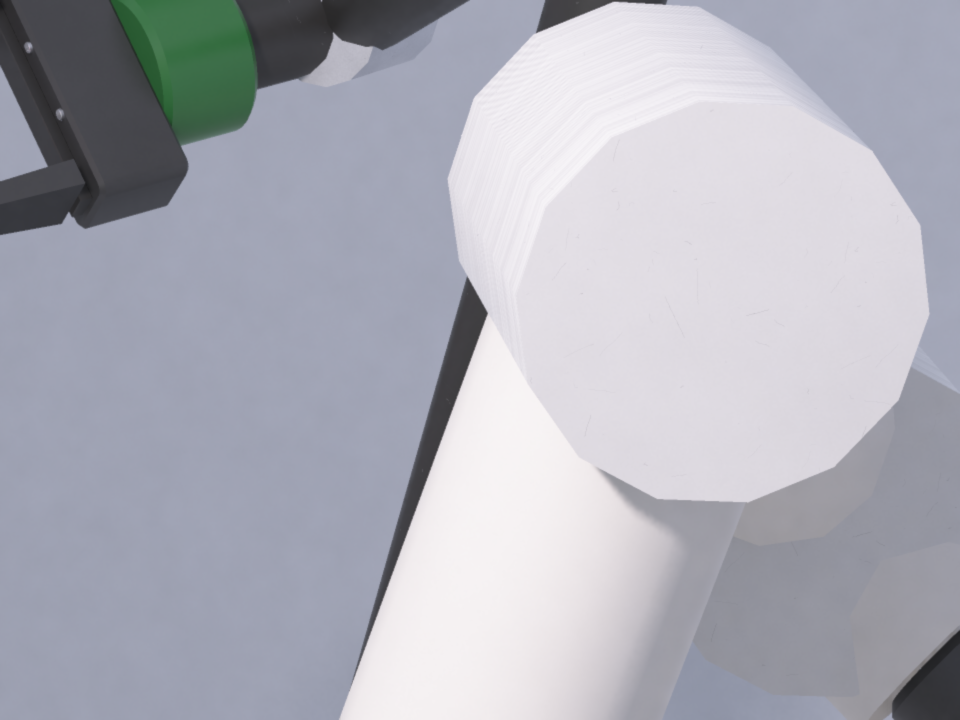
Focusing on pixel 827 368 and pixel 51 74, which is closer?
pixel 827 368

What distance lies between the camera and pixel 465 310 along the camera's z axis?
1622 millimetres

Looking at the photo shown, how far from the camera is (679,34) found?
42.29 inches

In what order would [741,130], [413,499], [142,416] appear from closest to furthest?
1. [741,130]
2. [413,499]
3. [142,416]

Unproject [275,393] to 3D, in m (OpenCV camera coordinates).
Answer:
(-0.181, 0.030, 3.742)

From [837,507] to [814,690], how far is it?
57mm

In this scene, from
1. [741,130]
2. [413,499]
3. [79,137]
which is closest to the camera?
[741,130]

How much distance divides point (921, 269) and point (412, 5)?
0.798 meters

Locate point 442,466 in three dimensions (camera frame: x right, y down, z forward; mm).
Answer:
(-10, 27, 1075)

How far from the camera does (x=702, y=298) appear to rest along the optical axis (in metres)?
1.017

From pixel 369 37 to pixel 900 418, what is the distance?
735 millimetres

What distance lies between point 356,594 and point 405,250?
32.1 cm

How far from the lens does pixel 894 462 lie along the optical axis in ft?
3.829

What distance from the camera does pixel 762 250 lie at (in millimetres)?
1016

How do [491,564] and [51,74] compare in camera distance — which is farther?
[51,74]

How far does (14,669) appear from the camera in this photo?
3872 mm

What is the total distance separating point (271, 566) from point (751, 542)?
263.4cm

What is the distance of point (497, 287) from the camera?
1044mm

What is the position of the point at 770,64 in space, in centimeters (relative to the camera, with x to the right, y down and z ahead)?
(7.4, -7.5, 107.2)

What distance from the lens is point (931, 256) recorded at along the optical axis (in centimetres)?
356.6

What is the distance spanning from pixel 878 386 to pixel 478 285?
114mm

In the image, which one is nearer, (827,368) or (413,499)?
(827,368)

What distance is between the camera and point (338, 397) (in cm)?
372.8
